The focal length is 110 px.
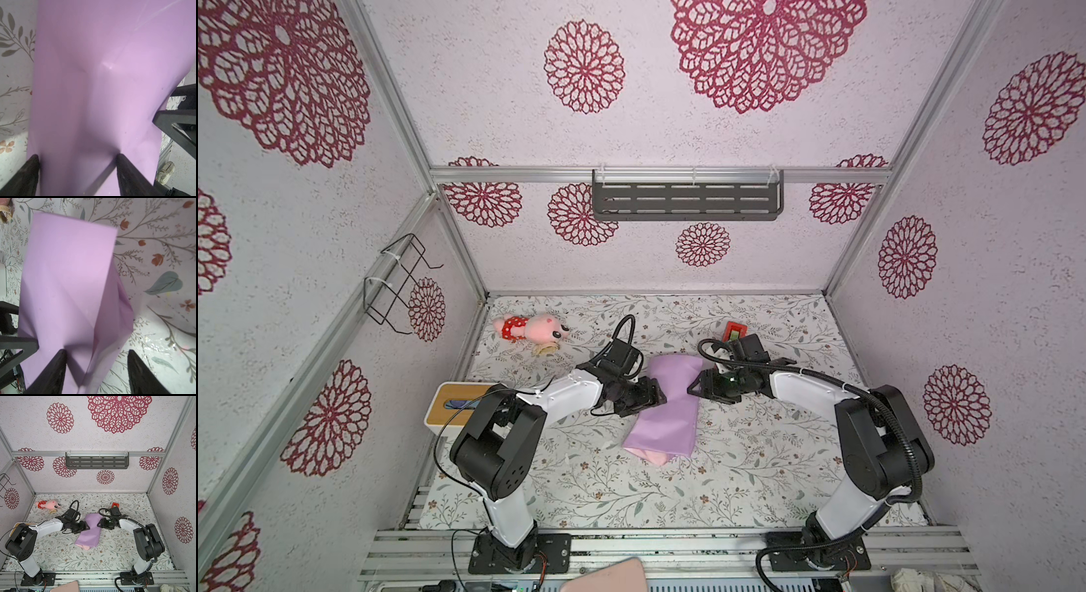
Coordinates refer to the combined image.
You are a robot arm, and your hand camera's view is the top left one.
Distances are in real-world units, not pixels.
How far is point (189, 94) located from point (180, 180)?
0.78 m

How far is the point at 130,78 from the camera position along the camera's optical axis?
0.07 metres

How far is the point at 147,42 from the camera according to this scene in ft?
0.22

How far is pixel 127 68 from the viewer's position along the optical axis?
66 mm

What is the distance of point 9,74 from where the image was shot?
86 mm

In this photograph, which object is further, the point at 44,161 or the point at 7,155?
the point at 7,155

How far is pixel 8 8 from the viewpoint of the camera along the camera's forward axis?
0.254ft

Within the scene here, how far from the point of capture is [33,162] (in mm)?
68

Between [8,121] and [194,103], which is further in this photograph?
[194,103]

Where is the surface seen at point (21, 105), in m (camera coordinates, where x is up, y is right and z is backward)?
(-0.007, -0.075, -0.098)

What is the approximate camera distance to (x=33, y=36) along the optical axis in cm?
9.4

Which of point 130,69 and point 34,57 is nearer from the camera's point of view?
point 130,69

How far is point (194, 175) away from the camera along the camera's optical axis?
0.66m

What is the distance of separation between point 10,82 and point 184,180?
91.0 cm

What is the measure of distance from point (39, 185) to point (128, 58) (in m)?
0.10

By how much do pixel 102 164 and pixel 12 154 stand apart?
0.302 ft

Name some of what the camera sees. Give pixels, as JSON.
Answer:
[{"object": "lilac paper", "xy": [101, 76]}]

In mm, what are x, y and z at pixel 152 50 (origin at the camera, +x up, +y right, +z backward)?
(27, 31, -72)
